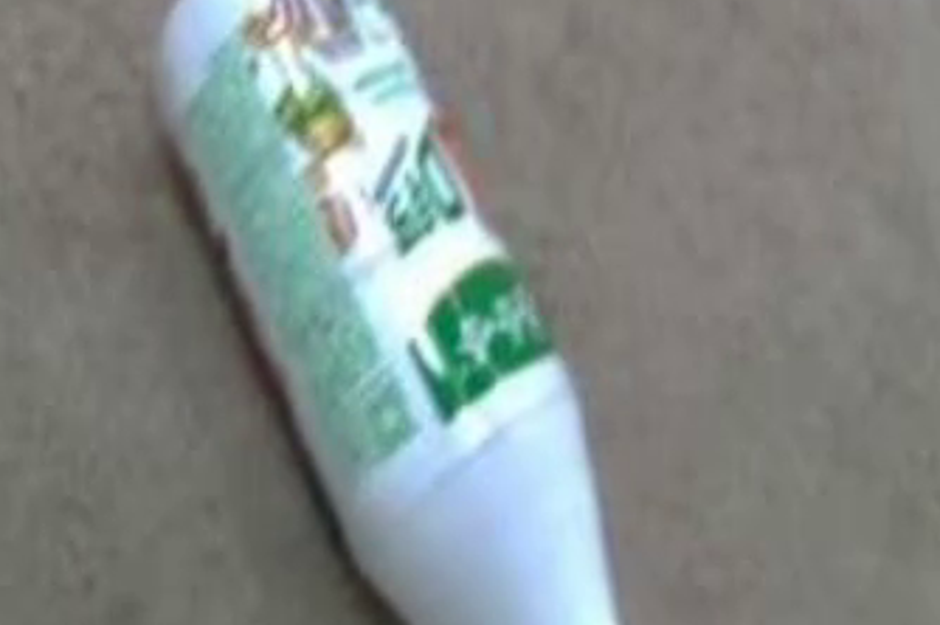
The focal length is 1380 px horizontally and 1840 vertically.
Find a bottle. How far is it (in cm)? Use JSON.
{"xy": [392, 316], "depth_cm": 26.8}
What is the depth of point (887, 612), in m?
0.368
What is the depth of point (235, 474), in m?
0.292
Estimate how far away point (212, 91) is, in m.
0.285
